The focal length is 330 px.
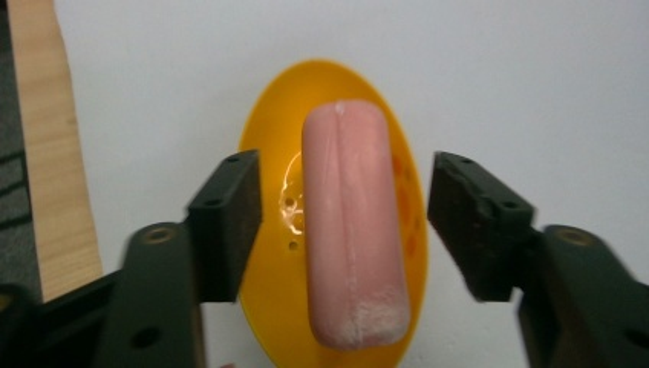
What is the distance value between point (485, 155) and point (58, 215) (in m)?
0.24

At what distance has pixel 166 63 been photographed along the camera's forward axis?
204 millimetres

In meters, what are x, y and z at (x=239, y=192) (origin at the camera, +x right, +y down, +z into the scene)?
(-0.021, 0.002, 0.083)

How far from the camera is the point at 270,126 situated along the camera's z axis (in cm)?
14.2

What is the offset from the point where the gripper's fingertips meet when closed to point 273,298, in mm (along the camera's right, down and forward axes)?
(-24, 48, 18)

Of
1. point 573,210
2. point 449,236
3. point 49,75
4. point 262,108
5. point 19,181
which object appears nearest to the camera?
point 449,236

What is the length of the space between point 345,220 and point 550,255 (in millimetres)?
52

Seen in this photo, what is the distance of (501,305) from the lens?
169 mm

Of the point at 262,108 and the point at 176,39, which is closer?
the point at 262,108

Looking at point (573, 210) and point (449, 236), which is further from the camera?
point (573, 210)

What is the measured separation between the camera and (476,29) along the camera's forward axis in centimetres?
21.9

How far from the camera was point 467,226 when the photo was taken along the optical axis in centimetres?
8.4

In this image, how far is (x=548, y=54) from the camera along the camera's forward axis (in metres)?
0.22

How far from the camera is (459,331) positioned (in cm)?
16.5

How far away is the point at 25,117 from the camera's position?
0.660 feet

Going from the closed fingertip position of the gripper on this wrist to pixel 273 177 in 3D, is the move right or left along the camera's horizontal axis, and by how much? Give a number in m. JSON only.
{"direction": "left", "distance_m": 0.028}

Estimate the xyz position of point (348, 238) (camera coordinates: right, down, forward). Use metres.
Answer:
(0.007, 0.016, 0.099)

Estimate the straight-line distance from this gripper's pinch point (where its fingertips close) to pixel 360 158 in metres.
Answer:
0.008

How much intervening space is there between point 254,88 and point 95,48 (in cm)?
10.5

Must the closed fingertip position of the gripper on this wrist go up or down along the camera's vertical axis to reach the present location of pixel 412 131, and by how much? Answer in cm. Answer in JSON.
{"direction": "up", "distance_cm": 2.7}

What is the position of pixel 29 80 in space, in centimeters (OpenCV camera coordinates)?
(-18.6, -6.5, 20.8)

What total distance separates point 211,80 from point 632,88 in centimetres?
26.5

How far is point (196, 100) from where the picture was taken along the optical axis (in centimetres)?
19.8

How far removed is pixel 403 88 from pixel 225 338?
0.17 metres

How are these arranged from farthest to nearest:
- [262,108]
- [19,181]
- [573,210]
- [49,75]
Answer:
1. [19,181]
2. [49,75]
3. [573,210]
4. [262,108]

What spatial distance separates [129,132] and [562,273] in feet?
0.69

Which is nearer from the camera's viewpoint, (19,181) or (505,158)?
(505,158)
